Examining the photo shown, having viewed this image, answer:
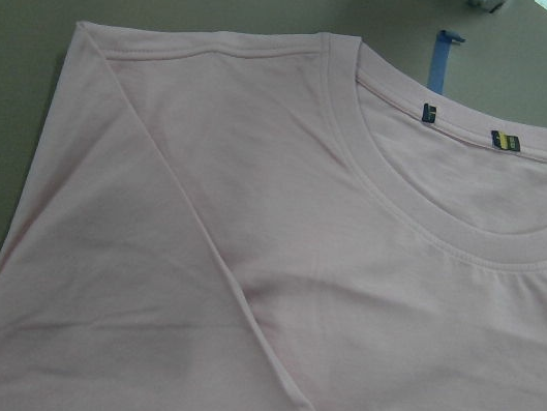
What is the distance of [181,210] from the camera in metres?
0.222

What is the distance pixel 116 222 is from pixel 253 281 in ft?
0.220

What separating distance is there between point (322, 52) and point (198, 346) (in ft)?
0.561

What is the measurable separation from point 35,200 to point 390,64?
0.204 metres

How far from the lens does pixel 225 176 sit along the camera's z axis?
234 mm

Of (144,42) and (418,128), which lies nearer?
(144,42)

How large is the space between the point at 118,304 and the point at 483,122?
0.228 m

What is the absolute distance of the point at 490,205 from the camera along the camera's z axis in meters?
0.271

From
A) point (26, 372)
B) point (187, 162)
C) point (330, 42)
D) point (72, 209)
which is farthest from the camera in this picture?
point (330, 42)

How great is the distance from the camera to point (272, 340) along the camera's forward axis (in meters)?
0.215

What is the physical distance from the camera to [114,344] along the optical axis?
19.8cm

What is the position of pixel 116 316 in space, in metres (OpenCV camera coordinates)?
(-0.065, 0.046, 0.201)

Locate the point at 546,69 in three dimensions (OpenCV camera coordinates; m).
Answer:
(0.180, -0.090, 0.316)

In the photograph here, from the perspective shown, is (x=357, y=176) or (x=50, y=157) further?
(x=357, y=176)

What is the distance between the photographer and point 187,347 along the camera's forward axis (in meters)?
0.205

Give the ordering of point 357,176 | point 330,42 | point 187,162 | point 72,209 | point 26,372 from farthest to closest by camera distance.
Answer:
1. point 330,42
2. point 357,176
3. point 187,162
4. point 72,209
5. point 26,372

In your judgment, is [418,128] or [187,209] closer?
[187,209]

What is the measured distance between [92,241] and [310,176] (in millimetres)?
109

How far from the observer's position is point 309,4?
28.0 centimetres

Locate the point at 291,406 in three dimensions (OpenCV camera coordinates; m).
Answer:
(0.008, 0.086, 0.209)

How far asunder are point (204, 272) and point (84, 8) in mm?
147

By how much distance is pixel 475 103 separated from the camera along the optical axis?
0.958ft

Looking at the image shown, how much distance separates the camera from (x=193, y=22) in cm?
25.6
